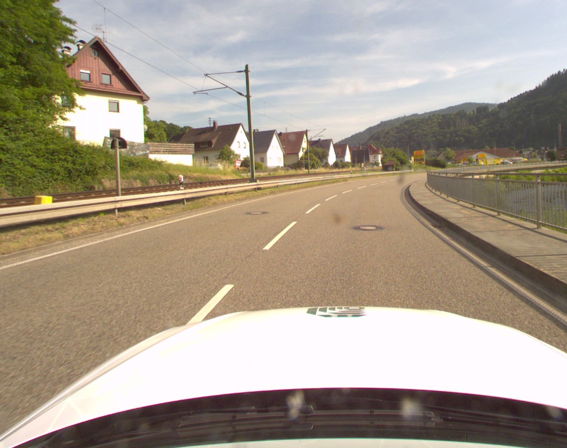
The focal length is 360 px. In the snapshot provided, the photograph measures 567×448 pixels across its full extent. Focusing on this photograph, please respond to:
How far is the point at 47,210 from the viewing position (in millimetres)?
8411

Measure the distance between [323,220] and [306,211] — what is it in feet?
8.46

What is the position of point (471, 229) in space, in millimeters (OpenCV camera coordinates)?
(4275, 136, 7626)

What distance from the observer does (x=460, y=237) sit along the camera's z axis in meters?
7.78

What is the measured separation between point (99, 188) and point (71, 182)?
1171mm

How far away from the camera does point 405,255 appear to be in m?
6.28

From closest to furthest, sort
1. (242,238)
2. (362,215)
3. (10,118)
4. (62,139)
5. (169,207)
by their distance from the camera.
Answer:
1. (242,238)
2. (362,215)
3. (169,207)
4. (10,118)
5. (62,139)

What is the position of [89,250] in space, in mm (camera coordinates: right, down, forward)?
(-3619, 433, 7522)

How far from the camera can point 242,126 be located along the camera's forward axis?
71.6 metres

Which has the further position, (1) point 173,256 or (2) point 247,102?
(2) point 247,102

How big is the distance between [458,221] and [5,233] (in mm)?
9781

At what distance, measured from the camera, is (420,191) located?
20.9m

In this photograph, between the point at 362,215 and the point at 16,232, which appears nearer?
the point at 16,232

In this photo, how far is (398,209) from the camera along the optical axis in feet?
44.7

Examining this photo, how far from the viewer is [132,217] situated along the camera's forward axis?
1068cm

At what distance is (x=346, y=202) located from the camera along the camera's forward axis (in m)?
17.1

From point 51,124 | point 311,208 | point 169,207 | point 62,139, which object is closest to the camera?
point 169,207

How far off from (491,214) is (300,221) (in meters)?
5.54

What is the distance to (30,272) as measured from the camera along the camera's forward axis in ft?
19.6

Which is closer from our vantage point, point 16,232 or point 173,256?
point 173,256

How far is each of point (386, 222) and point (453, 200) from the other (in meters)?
5.67

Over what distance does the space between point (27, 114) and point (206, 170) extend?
14060 millimetres

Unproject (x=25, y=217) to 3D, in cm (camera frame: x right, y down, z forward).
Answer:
(-501, -20, 787)
